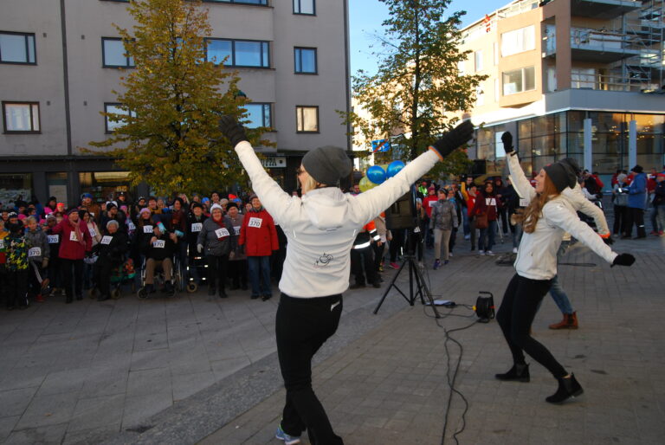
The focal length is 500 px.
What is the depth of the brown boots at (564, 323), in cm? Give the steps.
Edge pixels: (549, 325), (578, 325)
Real span ≈ 29.9 cm
Span in the image = 578 - 549 = 29 px
Distance from the camera = focal length × real span / span in the image = 500 × 29.9 / 29 = 515.5 cm
